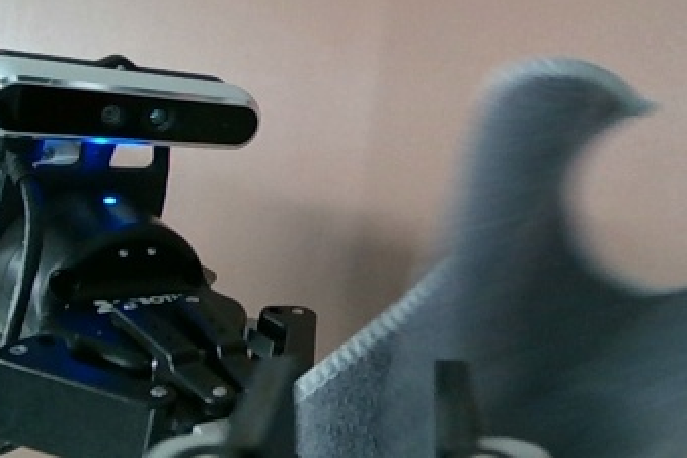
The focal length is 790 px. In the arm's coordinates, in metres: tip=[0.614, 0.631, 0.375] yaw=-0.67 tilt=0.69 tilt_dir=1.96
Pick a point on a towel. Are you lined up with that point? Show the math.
Towel: at (574, 302)
Going straight down, the gripper lands at: (498, 377)
Gap right in the image: about 0.020 m
Gap up in the image: about 0.020 m
Image right, in the arm's axes = (cos(yaw), sin(yaw)) = (cos(-0.67), sin(-0.67)) = (0.784, -0.621)
Image up, in the arm's axes = (-sin(yaw), cos(yaw)) = (0.621, 0.784)
Move = gap right * image right + gap up * image up = 0.020 * (0.784, -0.621) + 0.020 * (0.621, 0.784) = (0.028, 0.003) m
Goal = tip + move = (0.614, 0.631) + (0.028, 0.003) = (0.642, 0.634) m
Length of the move = sqrt(0.028^2 + 0.003^2) = 0.028 m
Lined up (within 0.02 m)? 0.028 >= 0.02, so no
